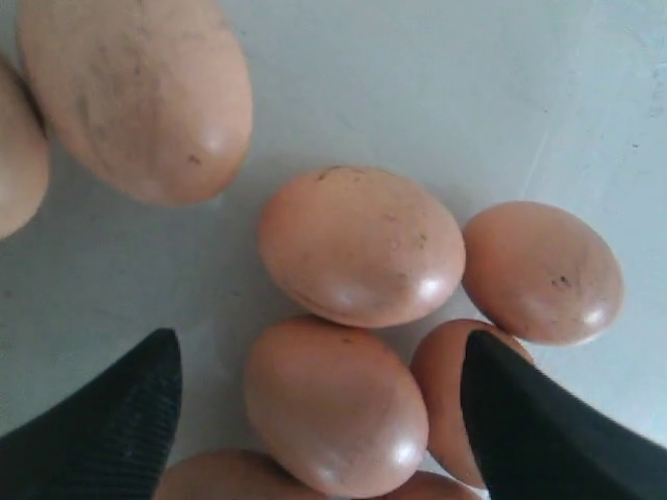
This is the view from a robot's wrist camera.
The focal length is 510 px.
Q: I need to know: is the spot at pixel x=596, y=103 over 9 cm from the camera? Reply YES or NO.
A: YES
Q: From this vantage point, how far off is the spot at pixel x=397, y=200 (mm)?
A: Looks like 121 mm.
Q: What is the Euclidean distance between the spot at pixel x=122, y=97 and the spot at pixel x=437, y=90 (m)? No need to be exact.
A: Close to 0.11 m.
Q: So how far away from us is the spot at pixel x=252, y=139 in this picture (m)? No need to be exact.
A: About 0.15 m.
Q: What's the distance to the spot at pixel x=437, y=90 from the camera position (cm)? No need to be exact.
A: 17 cm, roughly.
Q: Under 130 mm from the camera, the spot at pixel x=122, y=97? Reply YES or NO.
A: YES
